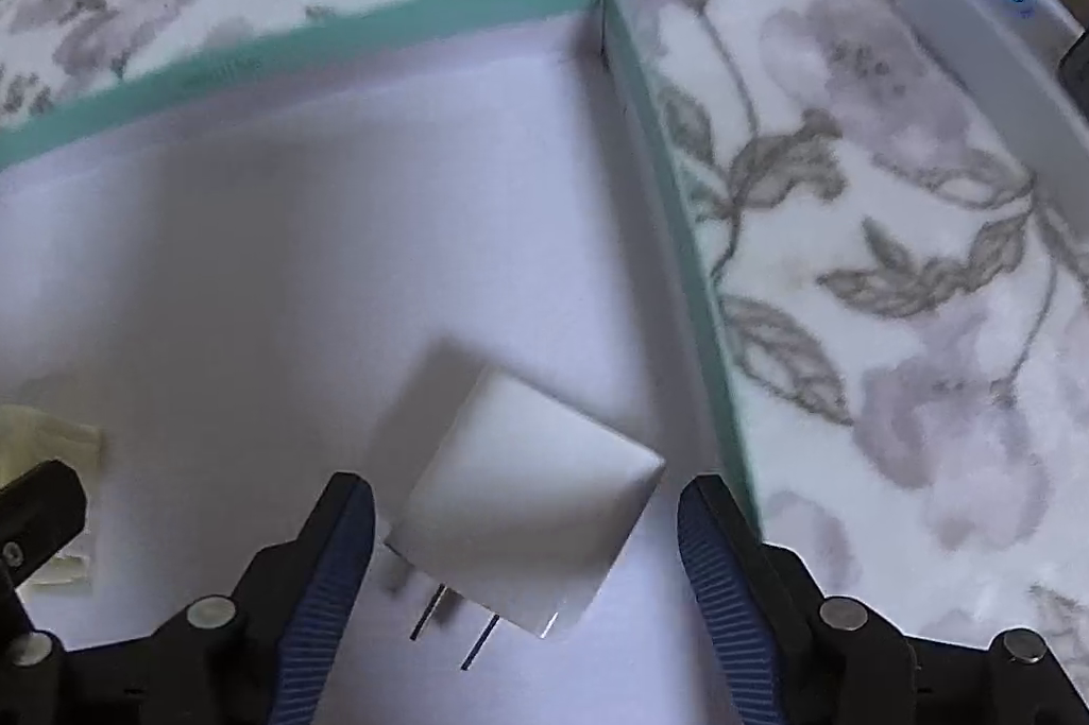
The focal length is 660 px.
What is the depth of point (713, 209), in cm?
16.9
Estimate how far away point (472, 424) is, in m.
0.125
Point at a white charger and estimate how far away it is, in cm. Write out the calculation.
Location: (522, 513)
Edge pixels: (418, 479), (600, 584)
Apparent size = √((600 − 418)² + (584 − 479)²) = 210 px
Actual size ≈ 4.0 cm
Distance = focal length × actual size ÷ apparent size = 660 × 4.0 ÷ 210 = 12.6 cm
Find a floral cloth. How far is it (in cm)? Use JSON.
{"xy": [976, 408], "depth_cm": 14.4}
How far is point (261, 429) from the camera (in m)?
0.156
